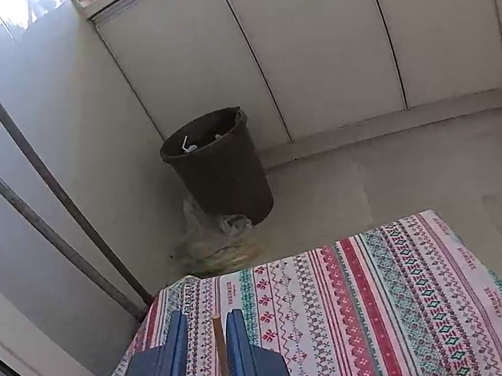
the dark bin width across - 0.216 metres.
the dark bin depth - 0.919 metres.
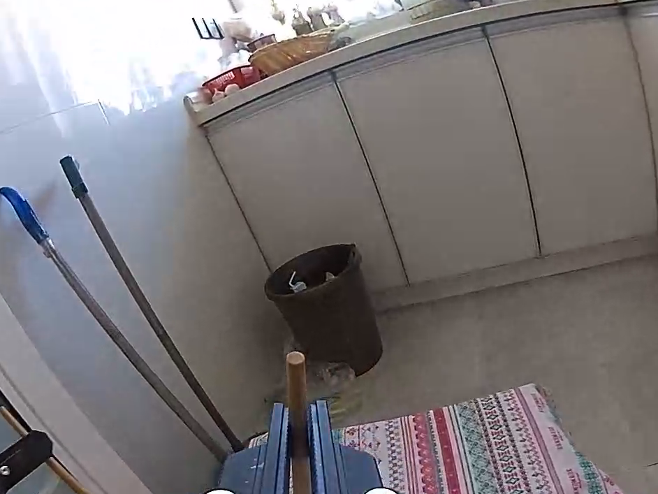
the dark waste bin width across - 0.220 metres.
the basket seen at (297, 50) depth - 1.038 metres.
